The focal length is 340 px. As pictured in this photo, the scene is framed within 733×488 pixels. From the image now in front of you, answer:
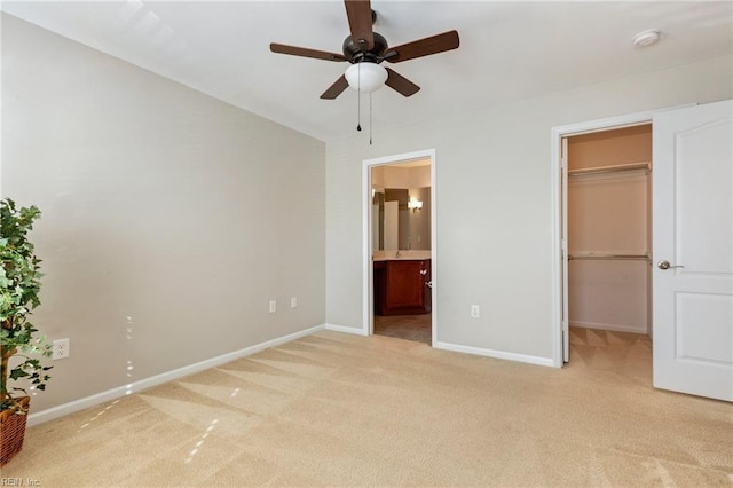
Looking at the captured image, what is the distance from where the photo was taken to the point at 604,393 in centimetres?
251

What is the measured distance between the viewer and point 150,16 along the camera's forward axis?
207cm

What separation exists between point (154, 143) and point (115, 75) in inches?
19.6

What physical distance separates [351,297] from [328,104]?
87.6 inches

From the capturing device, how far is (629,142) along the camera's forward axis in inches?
166

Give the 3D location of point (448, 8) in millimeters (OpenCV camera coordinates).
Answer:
(473, -1358, 1989)

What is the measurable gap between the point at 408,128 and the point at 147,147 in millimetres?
2531

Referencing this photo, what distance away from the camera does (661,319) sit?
2545 millimetres

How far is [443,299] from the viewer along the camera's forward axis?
3.63m

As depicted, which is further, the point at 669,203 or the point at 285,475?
the point at 669,203

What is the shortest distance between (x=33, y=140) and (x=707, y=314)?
4532mm

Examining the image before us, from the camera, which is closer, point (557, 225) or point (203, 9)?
point (203, 9)

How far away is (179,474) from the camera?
1627 mm

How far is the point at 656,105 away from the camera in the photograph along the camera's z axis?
2688 millimetres

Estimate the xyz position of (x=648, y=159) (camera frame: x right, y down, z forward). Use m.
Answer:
(3.32, -0.99, 4.06)

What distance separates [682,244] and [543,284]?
1.00m

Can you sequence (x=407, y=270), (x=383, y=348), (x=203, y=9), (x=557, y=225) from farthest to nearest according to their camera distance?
(x=407, y=270), (x=383, y=348), (x=557, y=225), (x=203, y=9)

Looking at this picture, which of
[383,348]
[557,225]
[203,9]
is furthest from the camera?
[383,348]

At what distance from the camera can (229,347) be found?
323 cm

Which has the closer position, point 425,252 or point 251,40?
point 251,40

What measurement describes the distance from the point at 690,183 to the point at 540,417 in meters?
1.96

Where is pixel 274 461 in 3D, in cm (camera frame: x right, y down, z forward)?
(-46, 109, 173)

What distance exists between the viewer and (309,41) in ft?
7.63
